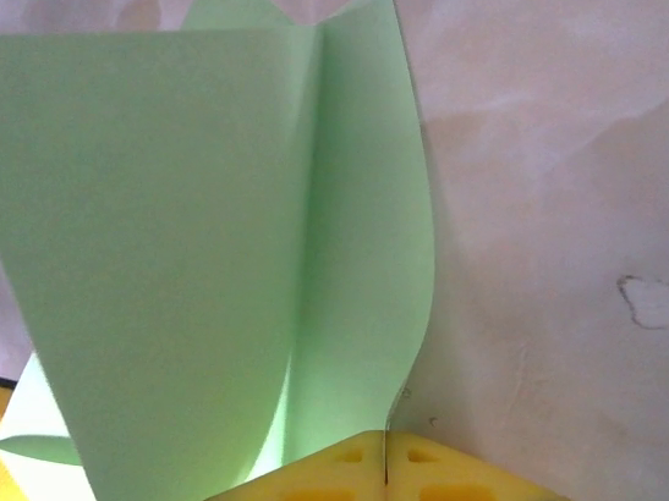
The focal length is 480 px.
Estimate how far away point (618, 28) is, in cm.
6.9
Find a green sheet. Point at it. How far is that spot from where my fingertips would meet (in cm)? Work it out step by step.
Where the fingertips would meet: pixel (384, 457), depth: about 9.3 cm
Green sheet: pixel (212, 227), depth: about 7.1 cm
Forward = object depth - fingertip depth = 7.1 - 9.3 = -2.2 cm
Right of the fingertips: about -2.6 cm
Down from the fingertips: about -4.2 cm
Distance = sqrt(forward^2 + right^2 + down^2) = sqrt((-2.2)^2 + (-2.6)^2 + (-4.2)^2) = 5.4 cm
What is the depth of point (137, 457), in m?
0.068
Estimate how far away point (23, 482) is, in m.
0.133
